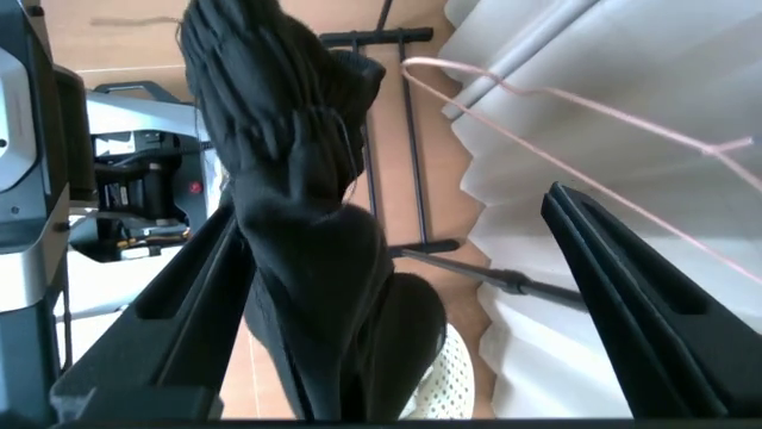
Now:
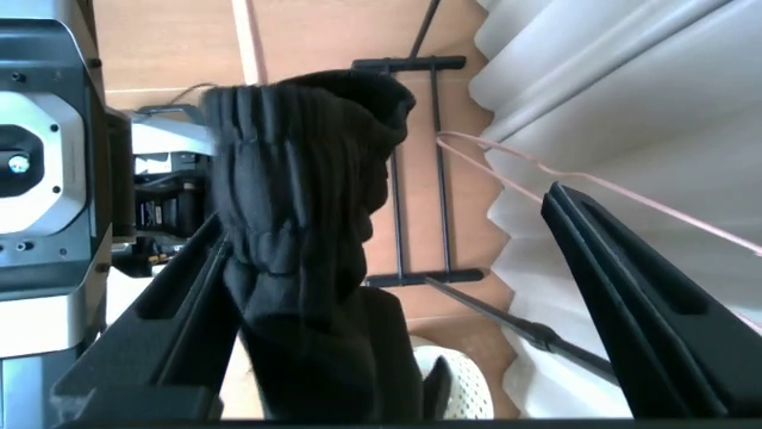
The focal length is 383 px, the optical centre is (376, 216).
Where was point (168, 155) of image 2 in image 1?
[131, 134]
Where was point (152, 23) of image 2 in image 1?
out of view
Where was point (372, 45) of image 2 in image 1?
[338, 19]
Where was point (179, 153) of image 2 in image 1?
[142, 131]
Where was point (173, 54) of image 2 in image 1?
[130, 31]
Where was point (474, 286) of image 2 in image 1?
[451, 255]
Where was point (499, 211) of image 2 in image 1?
[471, 181]
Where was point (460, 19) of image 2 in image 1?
out of view
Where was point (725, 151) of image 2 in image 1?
[679, 94]
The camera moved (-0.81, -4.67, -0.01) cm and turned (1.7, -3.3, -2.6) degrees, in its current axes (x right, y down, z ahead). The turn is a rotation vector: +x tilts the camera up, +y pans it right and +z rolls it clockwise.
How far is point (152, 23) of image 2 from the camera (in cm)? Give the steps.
Same point in image 1: out of view, so can't triangulate
Estimated depth ≈ 125.5 cm
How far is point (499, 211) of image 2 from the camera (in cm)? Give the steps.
Same point in image 1: (471, 181)
Lens distortion: small
Without the rotation = (471, 181) rotated by (-1.7, 3.3, 2.6) degrees = (496, 197)
Parallax in y = 197 − 211 = -14 px
Pixels from centre = 197 − 216 = -19 px
Depth = (focal length × move down − pixels from centre × move ahead) ÷ parallax = (383 × (-4.67) − (-19) × (-0.01)) ÷ (-14) = (-1788.61 − 0.19) ÷ (-14) = -1788.8 ÷ (-14) = 127.8 cm
